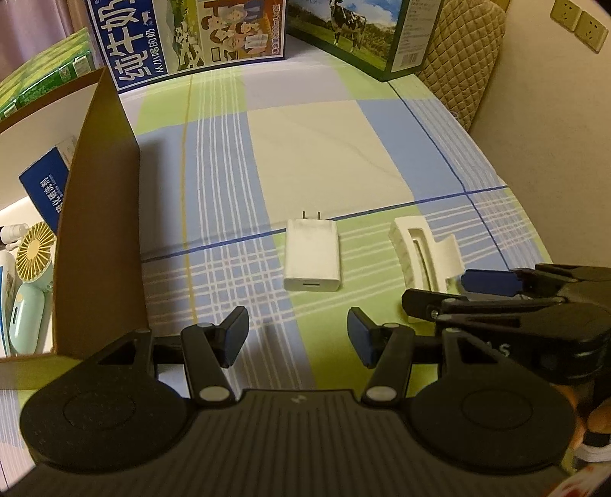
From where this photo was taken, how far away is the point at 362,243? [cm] 24.6 centimetres.
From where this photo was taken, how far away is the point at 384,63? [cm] 34.9 centimetres.
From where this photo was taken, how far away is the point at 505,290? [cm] 16.6 centimetres.
